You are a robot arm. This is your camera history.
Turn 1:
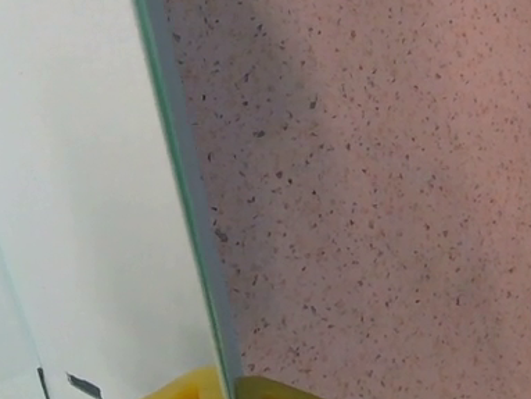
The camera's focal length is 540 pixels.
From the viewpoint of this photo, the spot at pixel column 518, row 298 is 0.344 m away.
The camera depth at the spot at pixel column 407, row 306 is 0.291 m.
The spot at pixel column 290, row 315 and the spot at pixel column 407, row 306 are 0.075 m apart.
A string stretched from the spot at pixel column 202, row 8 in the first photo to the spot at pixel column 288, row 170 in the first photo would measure 0.078 m.
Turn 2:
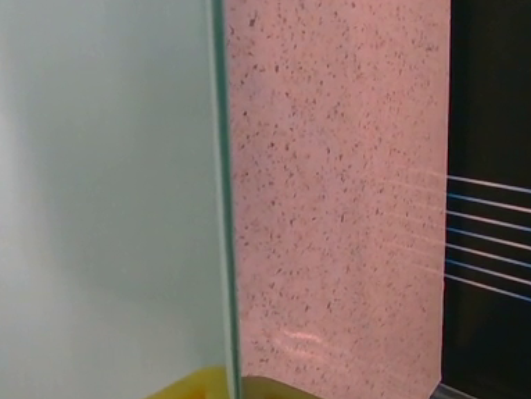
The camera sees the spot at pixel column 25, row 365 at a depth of 0.167 m.
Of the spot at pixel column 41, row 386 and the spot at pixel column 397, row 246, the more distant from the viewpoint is the spot at pixel column 397, row 246.
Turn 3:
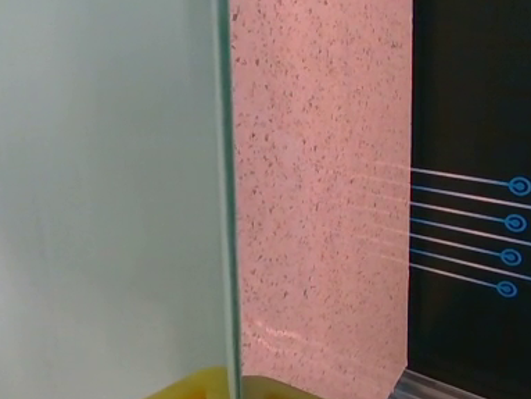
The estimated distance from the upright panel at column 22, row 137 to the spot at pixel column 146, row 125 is 0.036 m.
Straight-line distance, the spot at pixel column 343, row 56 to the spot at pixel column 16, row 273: 0.251 m.
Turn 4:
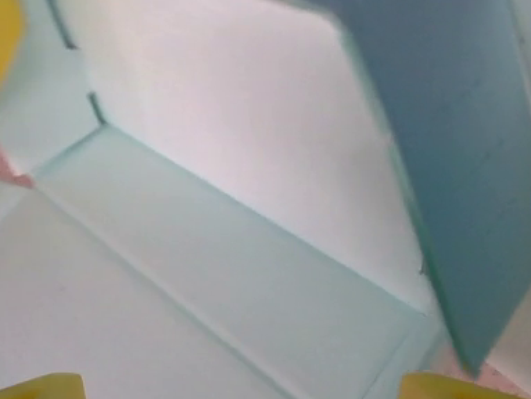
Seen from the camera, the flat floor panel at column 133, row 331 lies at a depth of 0.167 m.
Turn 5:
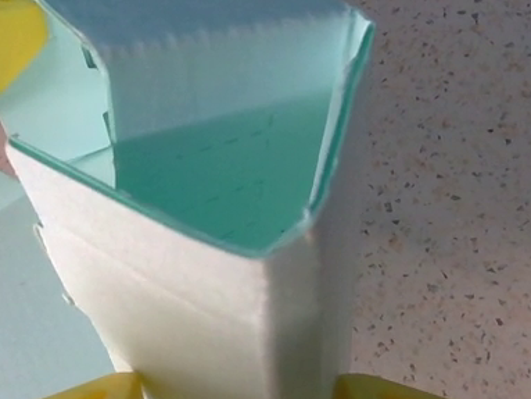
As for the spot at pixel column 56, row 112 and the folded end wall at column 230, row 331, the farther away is the spot at pixel column 56, row 112.
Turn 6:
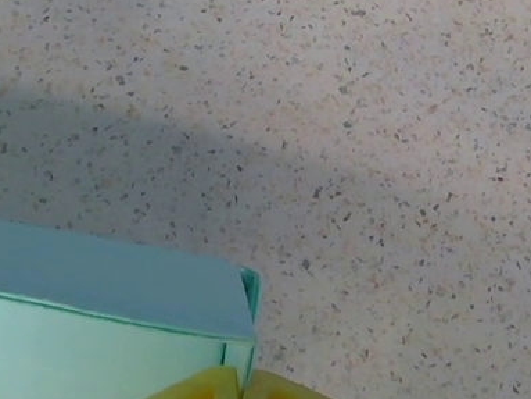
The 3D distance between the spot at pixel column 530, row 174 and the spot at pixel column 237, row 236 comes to 0.142 m.
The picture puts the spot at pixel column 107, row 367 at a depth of 0.099 m.
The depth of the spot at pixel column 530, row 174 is 0.259 m.
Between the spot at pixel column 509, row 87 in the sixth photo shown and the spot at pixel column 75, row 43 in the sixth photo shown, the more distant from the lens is the spot at pixel column 509, row 87 in the sixth photo shown.
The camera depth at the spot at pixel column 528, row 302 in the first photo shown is 0.351 m.
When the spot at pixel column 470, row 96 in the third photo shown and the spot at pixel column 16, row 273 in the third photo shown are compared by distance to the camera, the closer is the spot at pixel column 16, row 273 in the third photo shown.
